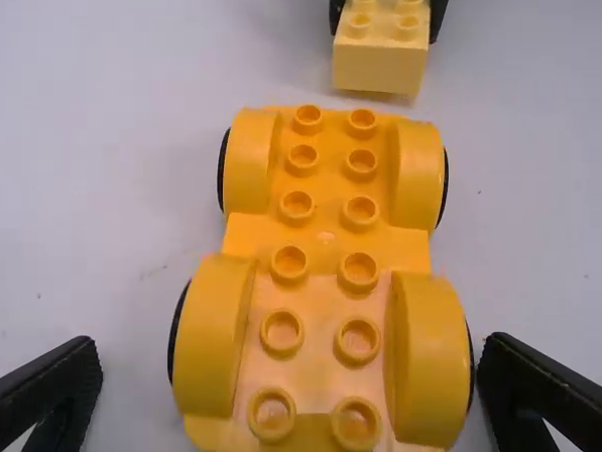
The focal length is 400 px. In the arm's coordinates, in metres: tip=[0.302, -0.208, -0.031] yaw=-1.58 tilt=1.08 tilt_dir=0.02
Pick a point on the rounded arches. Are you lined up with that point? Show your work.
Rounded arches: pixel (430, 356)
Spot straight below the gripper: (290, 356)
Gap right in the image ≈ 0.027 m
Gap up in the image ≈ -0.008 m
Image right, in the arm's axes = (cos(yaw), sin(yaw)) = (cos(-1.58), sin(-1.58)) = (-0.009, -1.000)
Image up, in the arm's axes = (-sin(yaw), cos(yaw)) = (1.000, -0.009)
Move = gap right × image right + gap up × image up = 0.027 × (-0.009, -1.000) + (-0.008) × (1.000, -0.009) = (-0.008, -0.027) m
Goal = tip + move = (0.302, -0.208) + (-0.008, -0.027) = (0.294, -0.235) m
Distance to move = √((-0.008)² + (-0.027)²) = 0.028 m
Lined up (within 0.02 m)? 0.028 ≥ 0.02, so no
